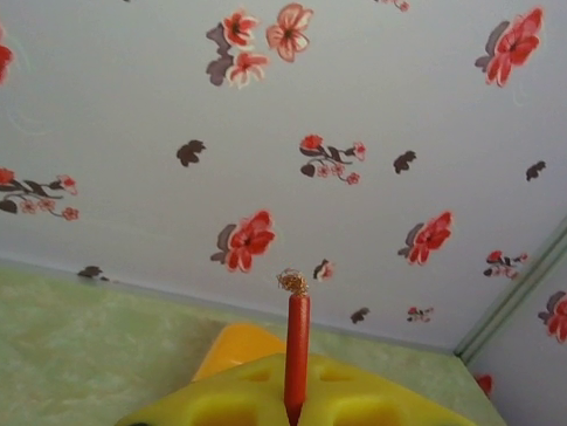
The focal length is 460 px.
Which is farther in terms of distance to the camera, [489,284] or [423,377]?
[489,284]

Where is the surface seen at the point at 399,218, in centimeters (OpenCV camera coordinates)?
(19.7, 0.9, 78.1)

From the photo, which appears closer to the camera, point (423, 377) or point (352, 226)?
point (352, 226)

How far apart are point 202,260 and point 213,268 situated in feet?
0.080

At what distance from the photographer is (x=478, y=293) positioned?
0.943 m

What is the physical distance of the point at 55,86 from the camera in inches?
21.05

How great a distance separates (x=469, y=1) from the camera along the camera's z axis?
61.5 centimetres

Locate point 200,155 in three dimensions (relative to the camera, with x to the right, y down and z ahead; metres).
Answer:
(-0.113, -0.079, 0.628)

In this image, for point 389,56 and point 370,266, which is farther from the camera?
point 370,266

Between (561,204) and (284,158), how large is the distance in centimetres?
57.4

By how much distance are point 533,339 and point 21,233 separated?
92.6cm

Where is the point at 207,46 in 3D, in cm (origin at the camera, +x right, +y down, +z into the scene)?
(-9.3, -20.4, 55.8)

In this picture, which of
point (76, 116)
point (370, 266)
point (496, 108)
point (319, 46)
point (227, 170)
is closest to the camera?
point (76, 116)

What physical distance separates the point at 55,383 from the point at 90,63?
1.178ft

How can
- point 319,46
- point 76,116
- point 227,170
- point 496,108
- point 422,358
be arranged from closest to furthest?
point 76,116
point 319,46
point 227,170
point 496,108
point 422,358

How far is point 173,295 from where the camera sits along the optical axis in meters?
0.721

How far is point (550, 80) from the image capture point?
2.353 ft

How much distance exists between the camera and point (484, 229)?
85.2 cm

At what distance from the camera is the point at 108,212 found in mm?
634

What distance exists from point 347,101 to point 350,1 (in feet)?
0.428

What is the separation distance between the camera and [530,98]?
0.726 metres

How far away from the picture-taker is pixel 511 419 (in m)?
0.903

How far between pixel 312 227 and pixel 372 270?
0.534ft
